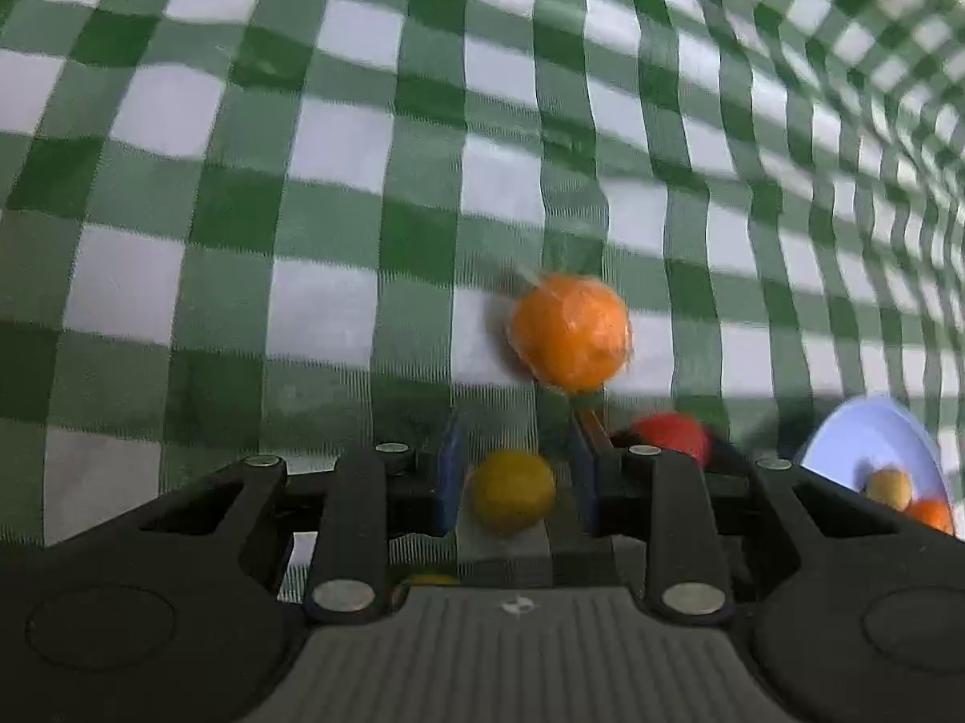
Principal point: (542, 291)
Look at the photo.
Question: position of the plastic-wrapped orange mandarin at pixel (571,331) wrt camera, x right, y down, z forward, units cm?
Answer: (1.5, 1.7, 18.0)

